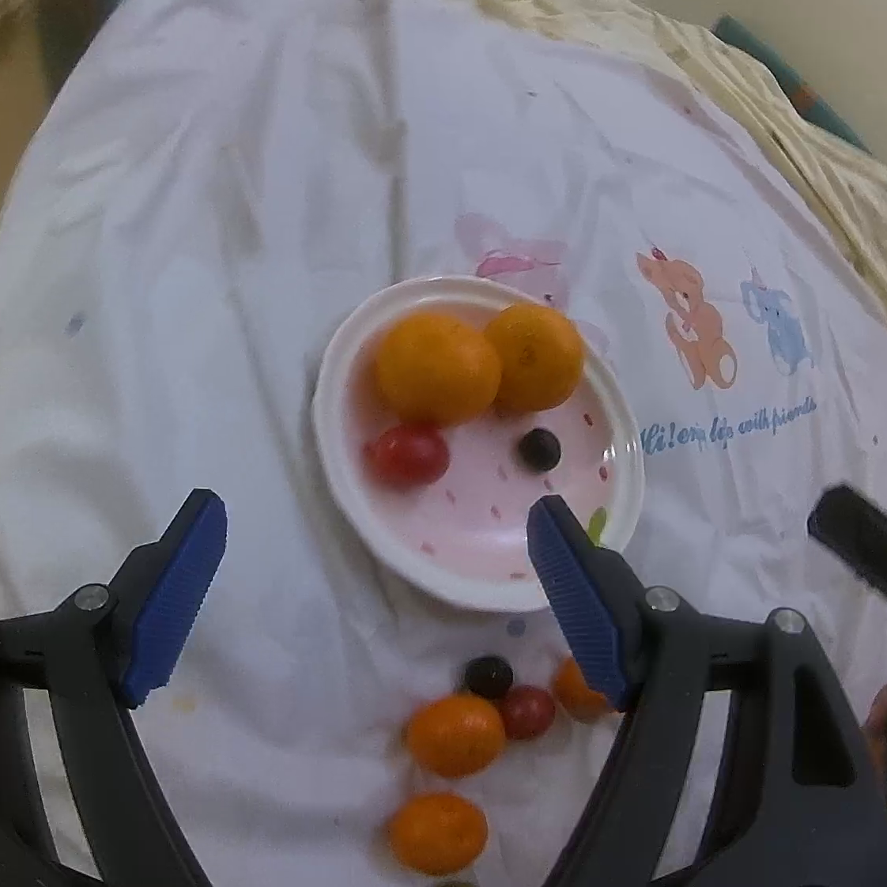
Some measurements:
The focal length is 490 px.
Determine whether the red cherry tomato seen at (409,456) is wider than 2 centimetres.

yes

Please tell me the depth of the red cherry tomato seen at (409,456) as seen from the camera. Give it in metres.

0.230 metres

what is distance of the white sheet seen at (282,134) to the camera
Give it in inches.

12.9 inches

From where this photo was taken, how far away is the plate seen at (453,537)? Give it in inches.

9.3 inches

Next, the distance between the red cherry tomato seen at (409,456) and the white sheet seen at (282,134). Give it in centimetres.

25.3 centimetres

